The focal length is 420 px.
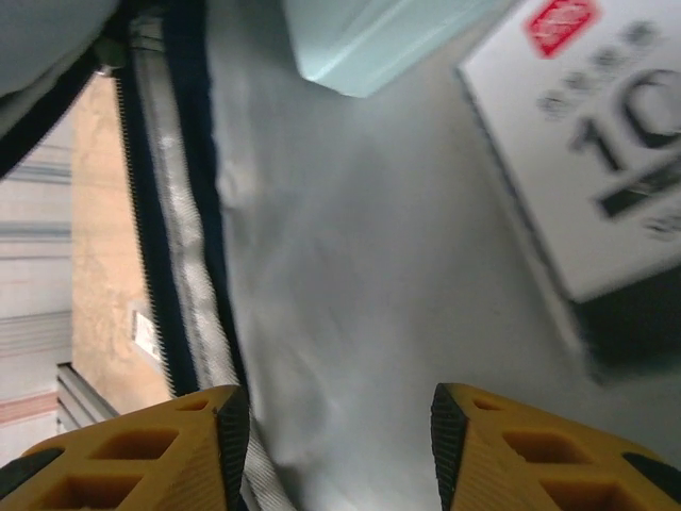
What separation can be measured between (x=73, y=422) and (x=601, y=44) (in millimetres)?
618

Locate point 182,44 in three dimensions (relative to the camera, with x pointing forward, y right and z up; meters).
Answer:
(0.155, -0.060, 0.079)

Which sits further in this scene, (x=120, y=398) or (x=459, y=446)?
(x=120, y=398)

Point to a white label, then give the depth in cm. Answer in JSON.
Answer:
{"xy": [596, 160], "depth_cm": 8.0}

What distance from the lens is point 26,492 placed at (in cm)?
5.5

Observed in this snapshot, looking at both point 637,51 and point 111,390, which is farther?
point 111,390

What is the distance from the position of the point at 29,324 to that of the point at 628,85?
2.111 feet

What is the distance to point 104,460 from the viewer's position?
6.1 cm

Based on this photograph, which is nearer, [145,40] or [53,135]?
[145,40]

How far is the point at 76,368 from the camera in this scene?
49.7 centimetres

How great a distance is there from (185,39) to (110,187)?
0.289 metres

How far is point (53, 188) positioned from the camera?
0.521 metres

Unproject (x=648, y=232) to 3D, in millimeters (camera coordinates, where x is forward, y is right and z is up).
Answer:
(73, 54, 4)

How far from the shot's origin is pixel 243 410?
0.090 metres

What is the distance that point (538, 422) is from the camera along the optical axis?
73 mm

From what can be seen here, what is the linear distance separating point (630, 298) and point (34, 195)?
2.024 ft

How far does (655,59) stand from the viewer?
0.238 feet

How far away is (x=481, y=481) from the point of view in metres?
0.065
